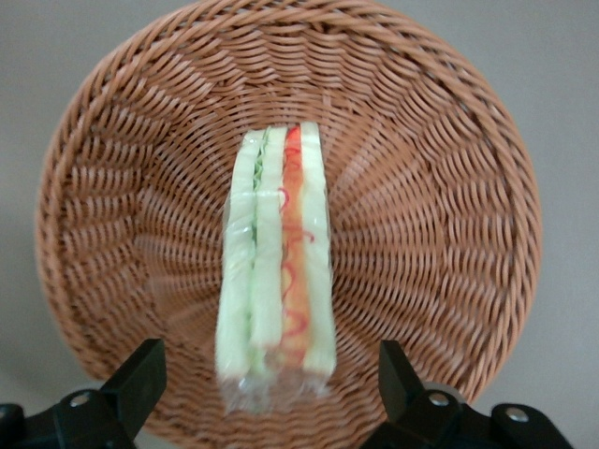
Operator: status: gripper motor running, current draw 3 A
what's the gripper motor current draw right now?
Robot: The gripper motor is drawing 3 A.
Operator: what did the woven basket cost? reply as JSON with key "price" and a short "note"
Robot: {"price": null, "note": "can't tell from the photo"}
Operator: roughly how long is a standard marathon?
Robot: About 42.2 km
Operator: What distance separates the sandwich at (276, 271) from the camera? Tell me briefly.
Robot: I'd say 15.5 centimeters.
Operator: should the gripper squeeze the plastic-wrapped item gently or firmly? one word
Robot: Gently
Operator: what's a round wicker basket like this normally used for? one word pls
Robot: Storage
